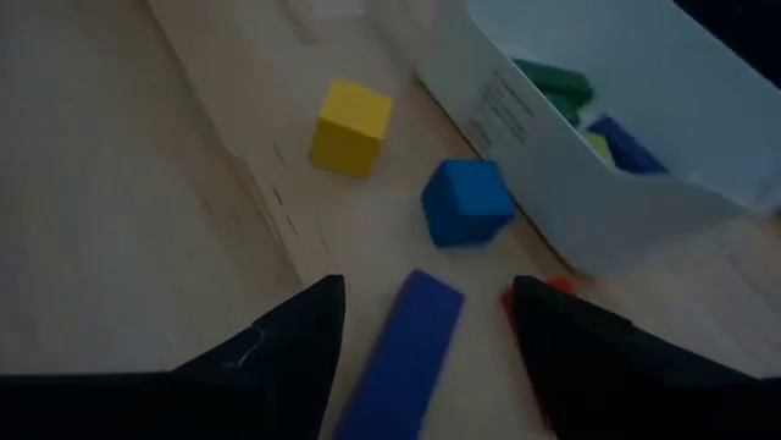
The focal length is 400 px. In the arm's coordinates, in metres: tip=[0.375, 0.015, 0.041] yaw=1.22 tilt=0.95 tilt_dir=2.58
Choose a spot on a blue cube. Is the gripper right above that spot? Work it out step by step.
Blue cube: pixel (466, 202)
Spot straight below the gripper: (392, 332)
Error right in the picture ≈ 0.029 m
Error up in the picture ≈ 0.054 m
Picture right, in the arm's axes = (cos(yaw), sin(yaw)) = (cos(1.22), sin(1.22)) = (0.344, 0.939)
Picture up, in the arm's axes = (-sin(yaw), cos(yaw)) = (-0.939, 0.344)
Move = error right × picture right + error up × picture up = 0.029 × (0.344, 0.939) + 0.054 × (-0.939, 0.344) = (-0.041, 0.046) m
New position = tip + move = (0.375, 0.015) + (-0.041, 0.046) = (0.334, 0.061) m
Distance to move = √((-0.041)² + 0.046²) = 0.062 m
Lined up (within 0.02 m)? 0.062 ≥ 0.02, so no
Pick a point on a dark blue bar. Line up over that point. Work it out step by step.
Dark blue bar: pixel (409, 342)
Spot straight below the gripper: (392, 332)
Error right in the picture ≈ 0.006 m
Error up in the picture ≈ -0.004 m
Picture right, in the arm's axes = (cos(yaw), sin(yaw)) = (cos(1.22), sin(1.22)) = (0.344, 0.939)
Picture up, in the arm's axes = (-sin(yaw), cos(yaw)) = (-0.939, 0.344)
Move = error right × picture right + error up × picture up = 0.006 × (0.344, 0.939) + (-0.004) × (-0.939, 0.344) = (0.006, 0.004) m
New position = tip + move = (0.375, 0.015) + (0.006, 0.004) = (0.381, 0.019) m
Distance to move = √(0.006² + 0.004²) = 0.007 m
Lined up before the move (within 0.02 m)? 0.007 < 0.02, so yes
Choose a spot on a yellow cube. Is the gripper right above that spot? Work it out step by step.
Yellow cube: pixel (352, 126)
Spot straight below the gripper: (392, 332)
Error right in the picture ≈ -0.022 m
Error up in the picture ≈ 0.084 m
Picture right, in the arm's axes = (cos(yaw), sin(yaw)) = (cos(1.22), sin(1.22)) = (0.344, 0.939)
Picture up, in the arm's axes = (-sin(yaw), cos(yaw)) = (-0.939, 0.344)
Move = error right × picture right + error up × picture up = -0.022 × (0.344, 0.939) + 0.084 × (-0.939, 0.344) = (-0.086, 0.008) m
New position = tip + move = (0.375, 0.015) + (-0.086, 0.008) = (0.289, 0.023) m
Distance to move = √((-0.086)² + 0.008²) = 0.086 m
Lined up (within 0.02 m)? 0.086 ≥ 0.02, so no
